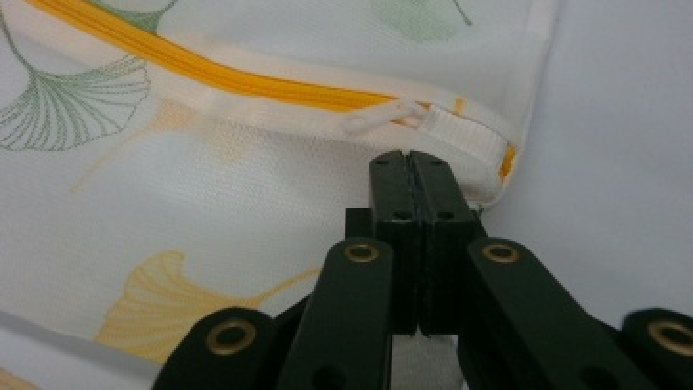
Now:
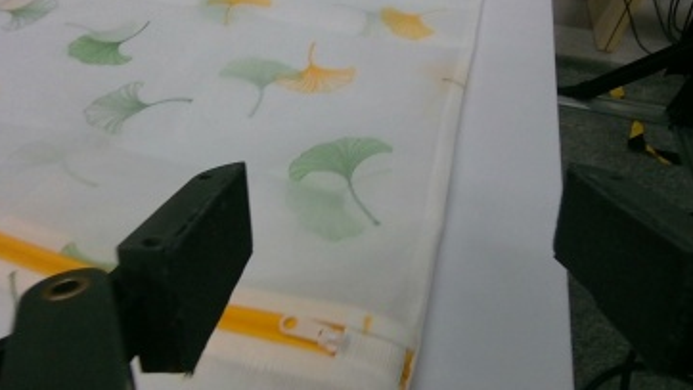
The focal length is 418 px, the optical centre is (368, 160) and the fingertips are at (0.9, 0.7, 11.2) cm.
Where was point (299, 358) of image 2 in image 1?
[371, 127]
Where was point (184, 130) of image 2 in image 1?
out of view
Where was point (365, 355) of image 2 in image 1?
[456, 133]
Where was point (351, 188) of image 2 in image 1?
out of view
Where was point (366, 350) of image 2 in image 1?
[458, 130]
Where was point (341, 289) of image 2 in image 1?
[425, 72]
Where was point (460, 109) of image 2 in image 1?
out of view
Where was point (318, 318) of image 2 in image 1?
[396, 94]
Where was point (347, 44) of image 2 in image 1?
out of view
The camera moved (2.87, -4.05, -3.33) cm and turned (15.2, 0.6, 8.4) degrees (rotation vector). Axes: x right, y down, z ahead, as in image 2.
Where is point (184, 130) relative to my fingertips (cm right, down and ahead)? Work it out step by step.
Same point in image 1: out of view, so can't triangulate
Depth by eye: about 25.2 cm
Right of the camera = (x - centre x) * depth / focal length = (184 - 368) * 25.2 / 418 = -11.1 cm
Down from the camera = (y - centre y) * depth / focal length = (130 - 160) * 25.2 / 418 = -1.8 cm
From the fingertips = (right, down, depth) - fingertips = (-11.1, -1.8, 25.2) - (0.9, 0.7, 11.2) = (-12.0, -2.5, 14.0) cm
Between the fingers? no
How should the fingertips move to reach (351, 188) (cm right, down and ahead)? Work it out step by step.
Same point in image 1: out of view, so can't triangulate
Depth by eye: about 22.4 cm
Right of the camera = (x - centre x) * depth / focal length = (351 - 368) * 22.4 / 418 = -0.9 cm
Down from the camera = (y - centre y) * depth / focal length = (188 - 160) * 22.4 / 418 = 1.5 cm
From the fingertips = (right, down, depth) - fingertips = (-0.9, 1.5, 22.4) - (0.9, 0.7, 11.2) = (-1.8, 0.8, 11.2) cm
Between the fingers? no
